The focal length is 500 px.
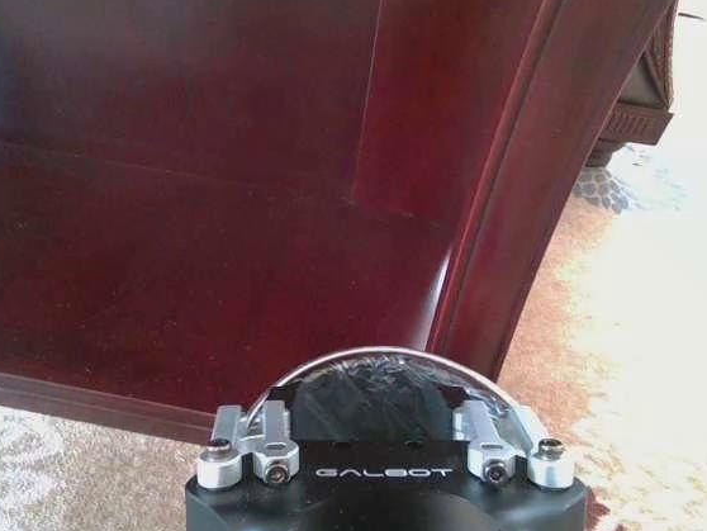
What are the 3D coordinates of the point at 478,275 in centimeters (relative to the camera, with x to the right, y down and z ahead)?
(10.7, 0.9, 42.8)

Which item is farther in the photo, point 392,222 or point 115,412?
point 392,222

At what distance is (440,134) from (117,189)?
523 mm

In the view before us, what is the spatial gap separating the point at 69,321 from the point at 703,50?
2372 mm

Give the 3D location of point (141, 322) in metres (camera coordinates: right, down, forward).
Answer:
(-0.265, 0.072, 0.612)

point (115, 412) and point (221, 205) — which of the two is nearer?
point (115, 412)

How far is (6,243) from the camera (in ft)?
2.27

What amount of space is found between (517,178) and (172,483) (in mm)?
479

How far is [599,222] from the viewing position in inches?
40.16

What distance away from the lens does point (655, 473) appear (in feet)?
2.04

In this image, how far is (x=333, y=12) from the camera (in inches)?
26.27

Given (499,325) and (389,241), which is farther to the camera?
(389,241)

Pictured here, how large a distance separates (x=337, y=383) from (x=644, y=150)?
48.50 inches

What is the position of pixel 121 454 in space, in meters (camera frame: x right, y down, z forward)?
(-0.268, 0.218, 0.557)

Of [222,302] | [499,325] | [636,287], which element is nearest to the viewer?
[499,325]

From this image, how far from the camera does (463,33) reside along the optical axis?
66.1 cm

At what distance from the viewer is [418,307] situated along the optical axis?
68.9 centimetres

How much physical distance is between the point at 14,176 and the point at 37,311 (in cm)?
32.6

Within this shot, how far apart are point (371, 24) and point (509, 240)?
412mm

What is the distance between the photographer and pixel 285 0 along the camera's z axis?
66.6 centimetres

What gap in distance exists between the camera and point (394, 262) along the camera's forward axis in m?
0.75

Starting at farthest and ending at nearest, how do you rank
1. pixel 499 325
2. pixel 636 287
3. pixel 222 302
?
1. pixel 636 287
2. pixel 222 302
3. pixel 499 325

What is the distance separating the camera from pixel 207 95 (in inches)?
30.14
